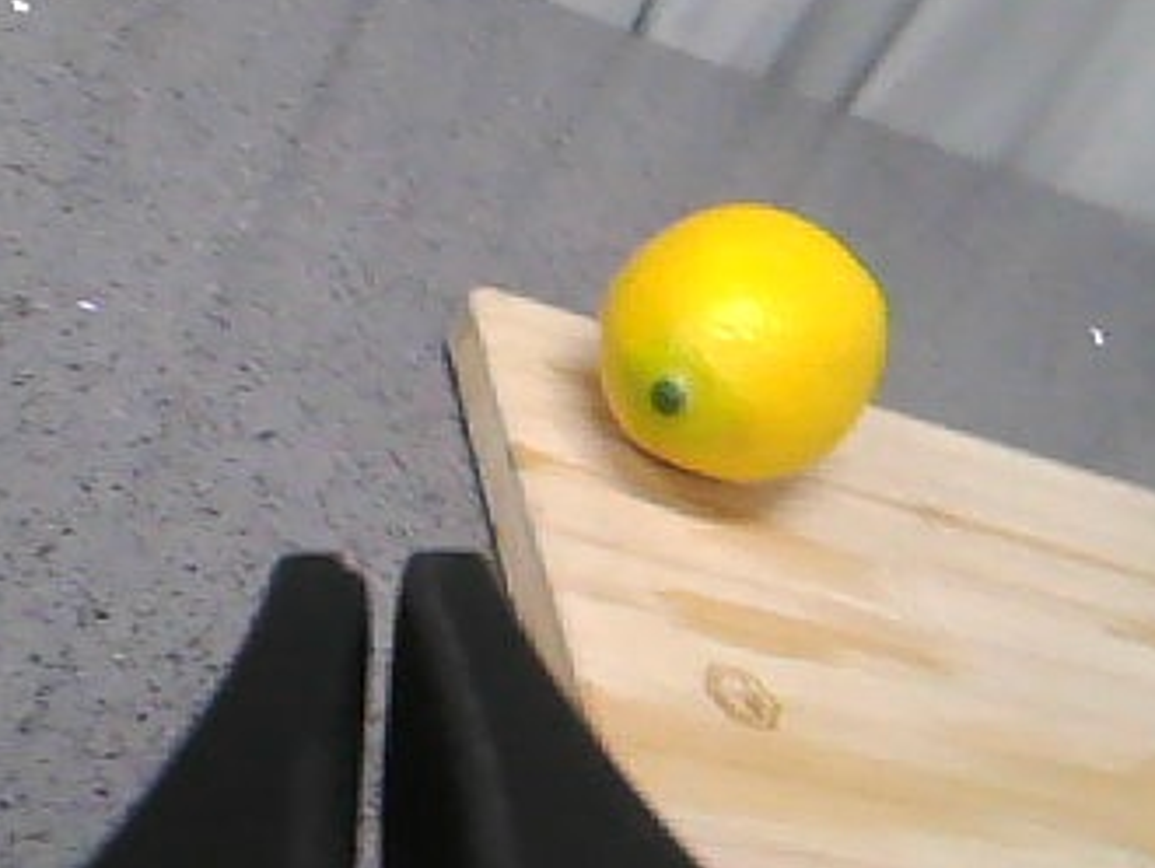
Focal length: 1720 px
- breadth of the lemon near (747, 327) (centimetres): 6.7
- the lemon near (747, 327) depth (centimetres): 39.3
